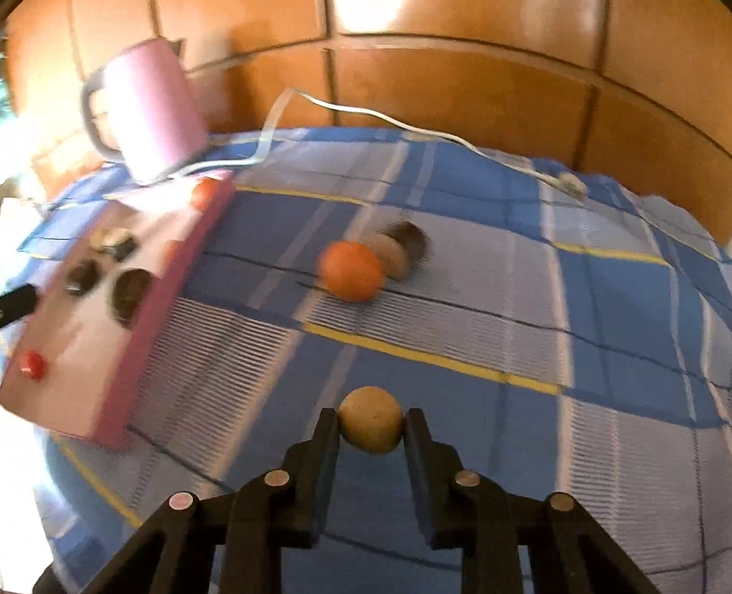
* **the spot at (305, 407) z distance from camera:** 158 millimeters
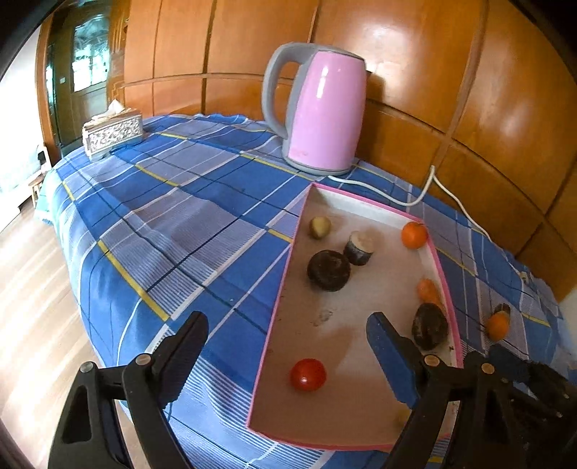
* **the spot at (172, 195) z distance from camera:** 295 millimeters
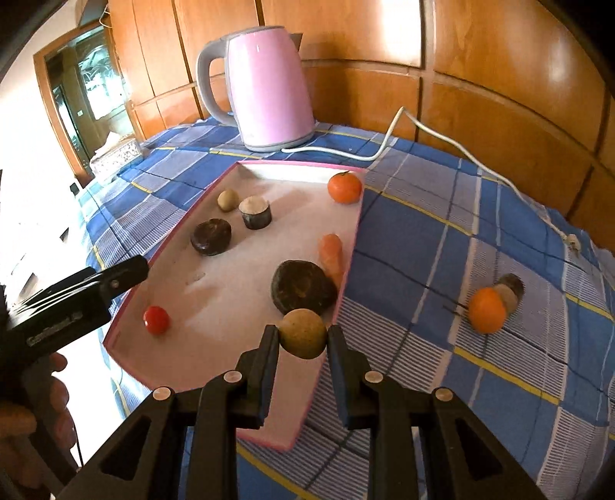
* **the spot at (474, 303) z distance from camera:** 162 millimeters
